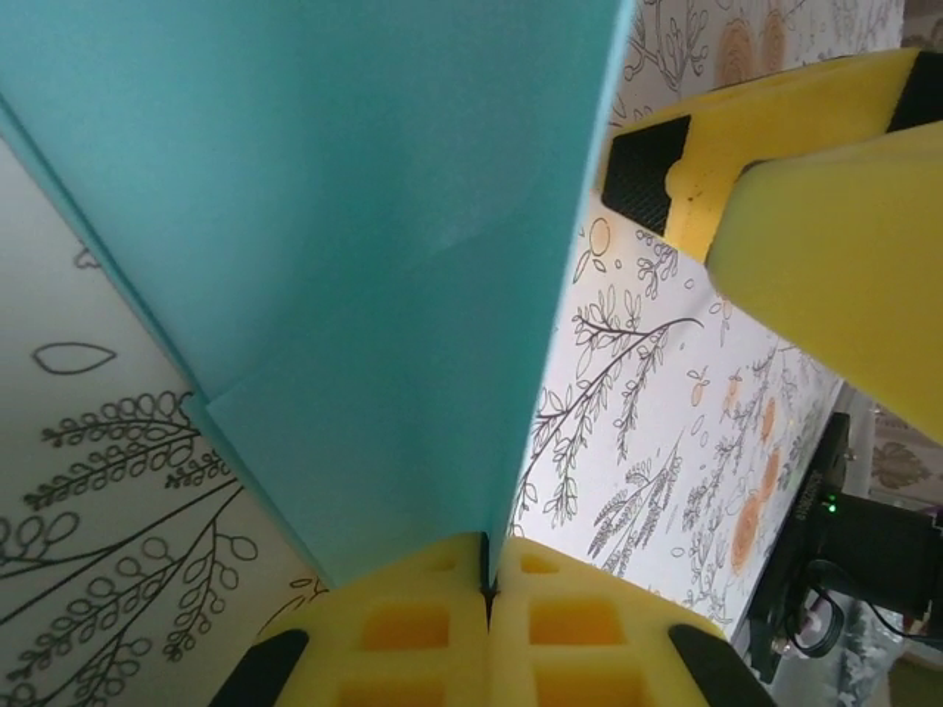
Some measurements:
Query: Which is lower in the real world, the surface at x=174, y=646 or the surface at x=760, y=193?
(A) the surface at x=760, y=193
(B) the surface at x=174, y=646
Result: B
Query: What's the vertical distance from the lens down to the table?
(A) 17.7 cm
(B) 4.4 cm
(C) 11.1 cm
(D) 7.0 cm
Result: D
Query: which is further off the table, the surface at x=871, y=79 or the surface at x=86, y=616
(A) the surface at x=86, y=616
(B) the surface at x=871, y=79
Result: B
